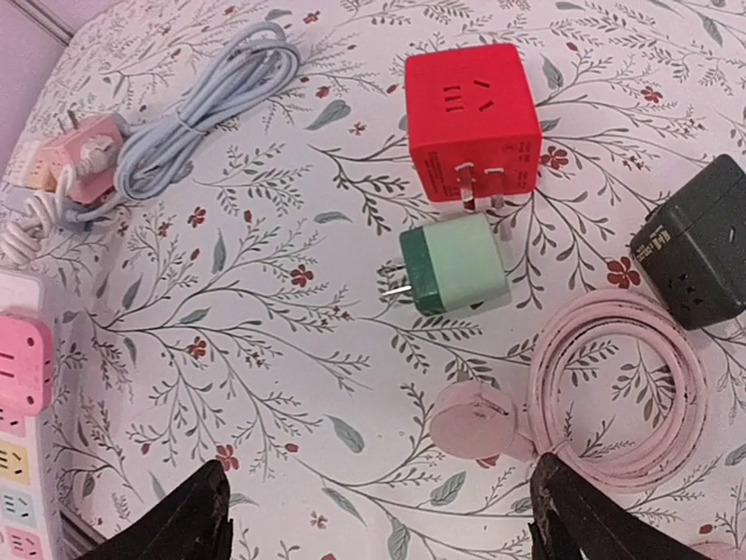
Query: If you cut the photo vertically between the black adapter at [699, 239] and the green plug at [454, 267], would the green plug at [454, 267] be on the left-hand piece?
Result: Yes.
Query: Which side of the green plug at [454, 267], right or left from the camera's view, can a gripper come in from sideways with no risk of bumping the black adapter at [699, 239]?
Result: Left.
